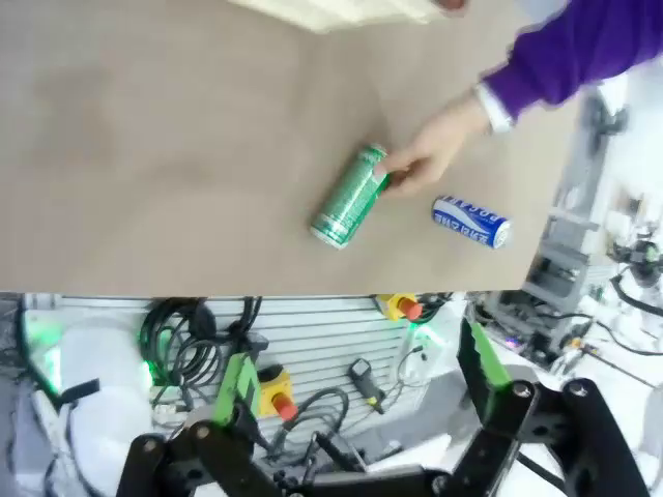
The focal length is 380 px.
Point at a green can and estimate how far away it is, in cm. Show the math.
Location: (353, 197)
Opposite edges: (324, 241), (384, 150)
Size in the image = √((384 - 324)² + (241 - 150)²) = 109 px
Physical size ≈ 14.0 cm
Distance = focal length · physical size / size in the image = 380 · 14.0 / 109 = 48.8 cm
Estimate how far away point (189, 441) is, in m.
0.10
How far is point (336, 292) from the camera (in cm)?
55.9
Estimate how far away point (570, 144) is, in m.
0.86
